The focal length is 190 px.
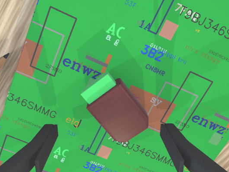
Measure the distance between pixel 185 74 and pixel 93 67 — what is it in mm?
65

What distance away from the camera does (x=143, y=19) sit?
0.405ft

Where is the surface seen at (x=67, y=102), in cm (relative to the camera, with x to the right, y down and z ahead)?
(-3.5, 1.2, 14.1)

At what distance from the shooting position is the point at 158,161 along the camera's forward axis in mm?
158

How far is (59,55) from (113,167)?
100 mm

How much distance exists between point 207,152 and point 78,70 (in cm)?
11.9

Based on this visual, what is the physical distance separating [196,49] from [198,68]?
0.01 meters

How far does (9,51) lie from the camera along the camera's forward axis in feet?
0.47

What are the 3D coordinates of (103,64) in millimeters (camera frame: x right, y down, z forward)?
(-7, -15, 132)

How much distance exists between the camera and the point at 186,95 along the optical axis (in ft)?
0.46

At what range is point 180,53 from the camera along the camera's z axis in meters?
0.13

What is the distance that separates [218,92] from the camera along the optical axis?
0.460ft

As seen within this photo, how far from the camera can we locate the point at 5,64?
0.14m

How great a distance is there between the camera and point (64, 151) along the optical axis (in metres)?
0.15

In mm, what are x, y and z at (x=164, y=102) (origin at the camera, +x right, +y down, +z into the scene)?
(36, 12, 142)

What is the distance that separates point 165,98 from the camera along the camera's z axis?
0.14 meters
